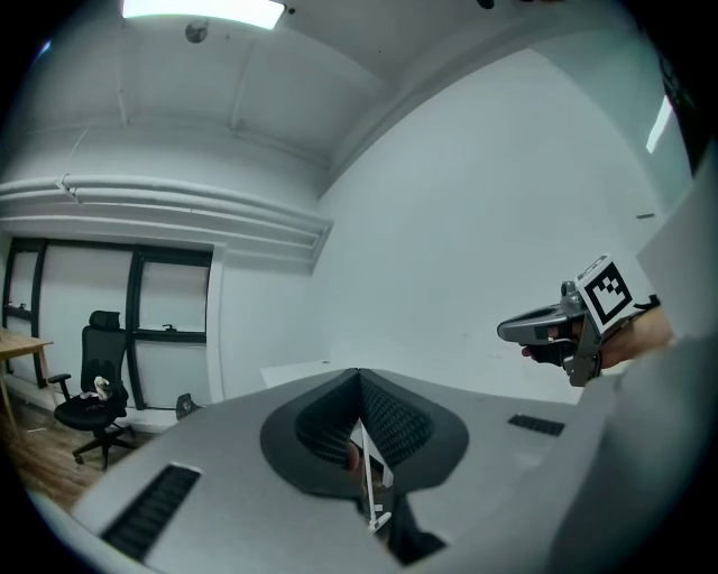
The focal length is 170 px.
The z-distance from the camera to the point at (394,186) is 1.0 metres.
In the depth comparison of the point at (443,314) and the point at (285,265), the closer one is the point at (443,314).
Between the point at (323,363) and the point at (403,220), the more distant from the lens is the point at (323,363).
